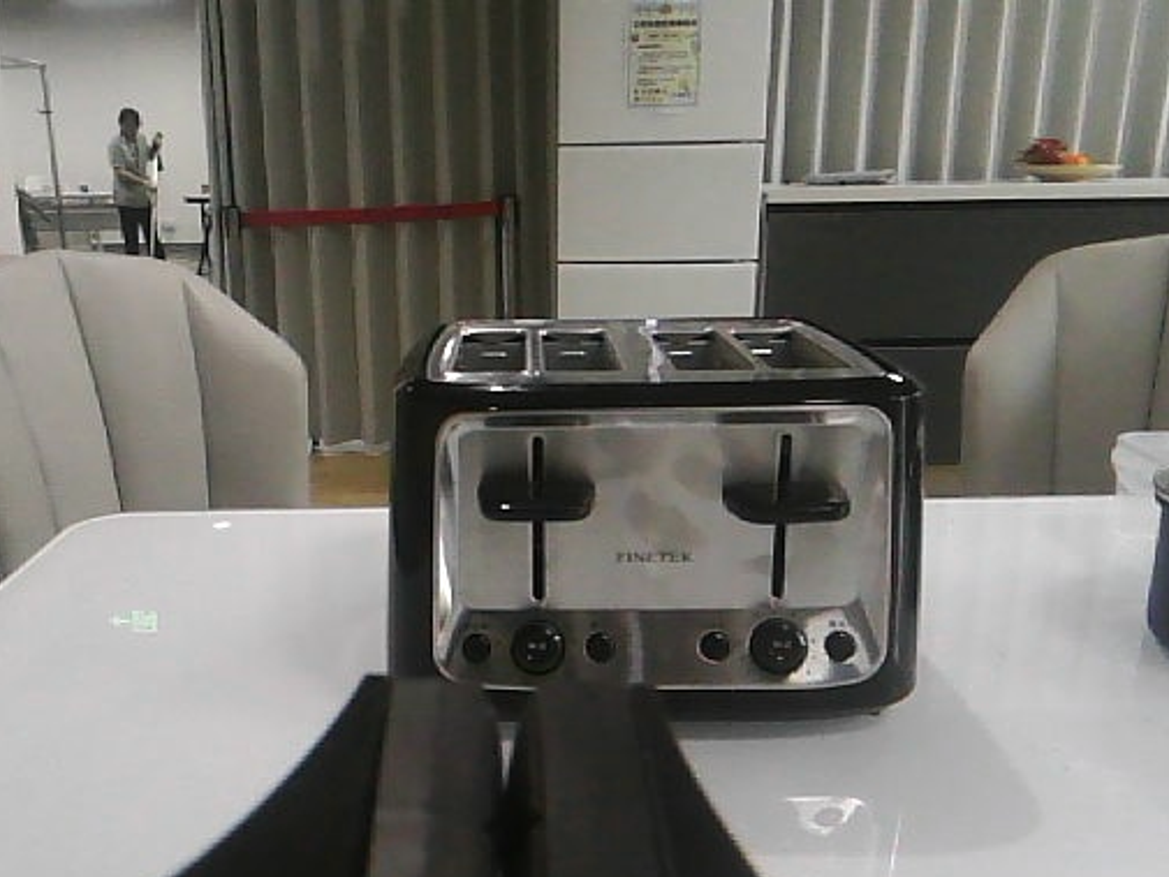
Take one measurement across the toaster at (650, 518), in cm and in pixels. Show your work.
Real span ~ 24.9 cm
Edges: (392, 518), (920, 518)
Span in pixels = 920 - 392 = 528 px
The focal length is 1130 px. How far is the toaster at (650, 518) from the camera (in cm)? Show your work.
Distance from the camera = focal length * real span / span in pixels = 1130 * 24.9 / 528 = 53.3 cm
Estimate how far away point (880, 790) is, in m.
0.515
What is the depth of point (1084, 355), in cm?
166.6
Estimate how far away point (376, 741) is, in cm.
10.3
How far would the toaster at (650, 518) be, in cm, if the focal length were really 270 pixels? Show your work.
Distance from the camera = focal length * real span / span in pixels = 270 * 24.9 / 528 = 12.7 cm
